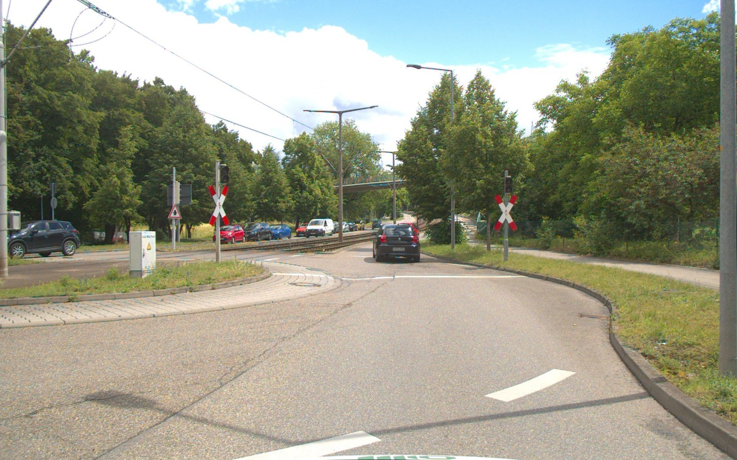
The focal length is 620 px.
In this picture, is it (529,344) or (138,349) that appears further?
(529,344)

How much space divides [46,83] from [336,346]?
44.1m

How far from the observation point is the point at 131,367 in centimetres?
648

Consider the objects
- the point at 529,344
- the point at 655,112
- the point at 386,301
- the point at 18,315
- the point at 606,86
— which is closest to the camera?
the point at 529,344

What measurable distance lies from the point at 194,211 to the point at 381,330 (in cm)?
4188

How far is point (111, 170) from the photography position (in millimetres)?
46769

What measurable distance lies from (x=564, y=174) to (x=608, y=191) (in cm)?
564

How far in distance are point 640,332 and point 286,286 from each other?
8.23 m

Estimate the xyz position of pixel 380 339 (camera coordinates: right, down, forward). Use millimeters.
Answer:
(86, 1450, 8307)

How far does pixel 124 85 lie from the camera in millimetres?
51567

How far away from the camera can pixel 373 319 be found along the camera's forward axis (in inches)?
397

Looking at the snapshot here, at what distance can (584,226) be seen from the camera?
81.6 feet

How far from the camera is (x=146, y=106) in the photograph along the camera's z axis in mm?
54541

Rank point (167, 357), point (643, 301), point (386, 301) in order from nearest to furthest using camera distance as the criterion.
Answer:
1. point (167, 357)
2. point (643, 301)
3. point (386, 301)

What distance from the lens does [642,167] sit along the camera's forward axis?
22.0 meters

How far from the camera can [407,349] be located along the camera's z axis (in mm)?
7692

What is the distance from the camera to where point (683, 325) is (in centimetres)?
841

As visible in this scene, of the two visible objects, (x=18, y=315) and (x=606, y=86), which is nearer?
(x=18, y=315)

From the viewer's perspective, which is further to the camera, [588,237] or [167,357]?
[588,237]

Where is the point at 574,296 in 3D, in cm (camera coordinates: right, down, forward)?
(442, 149, 1374)

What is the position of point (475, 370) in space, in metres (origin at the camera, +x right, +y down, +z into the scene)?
(1.09, 1.49, 6.72)

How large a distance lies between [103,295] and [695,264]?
16.2 m

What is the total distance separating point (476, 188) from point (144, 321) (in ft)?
64.8
